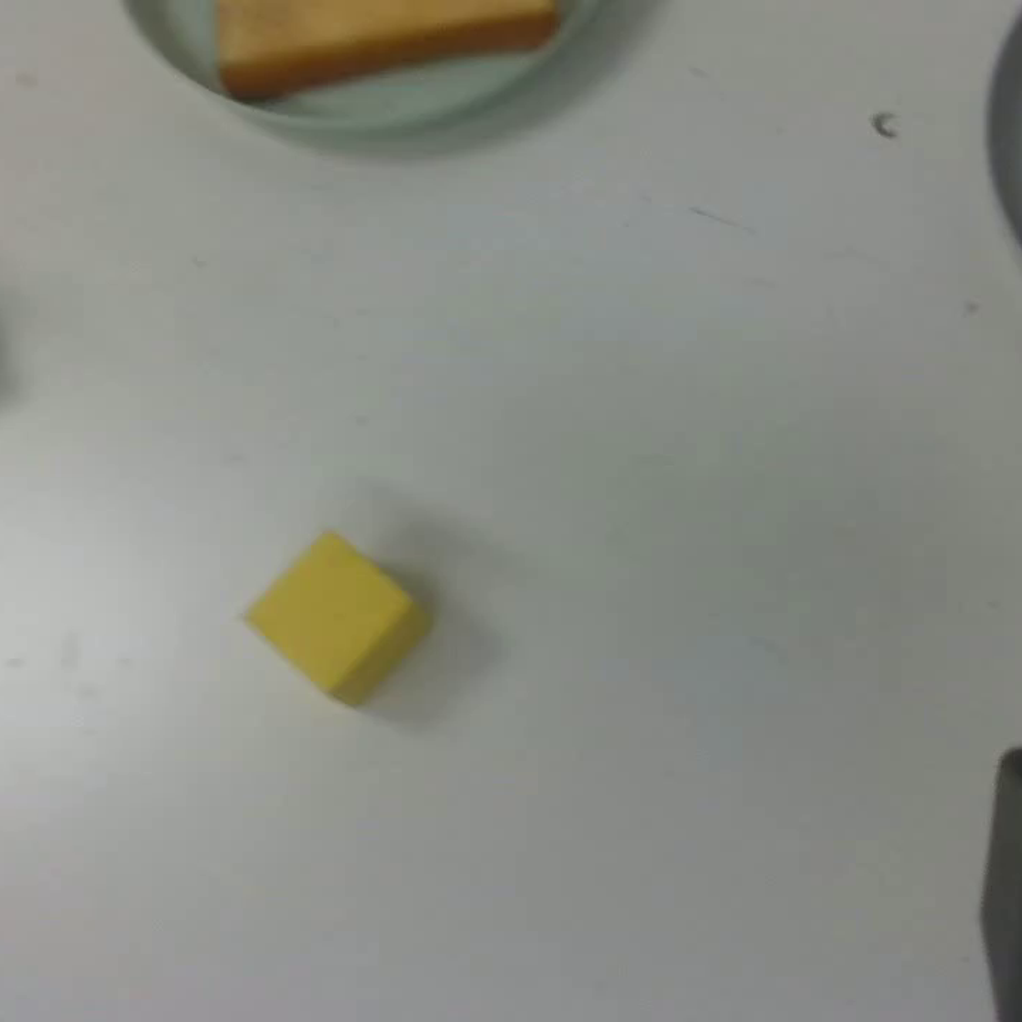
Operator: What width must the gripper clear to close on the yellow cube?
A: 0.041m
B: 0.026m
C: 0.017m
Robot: A
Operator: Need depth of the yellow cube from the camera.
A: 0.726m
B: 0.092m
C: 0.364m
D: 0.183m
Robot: C
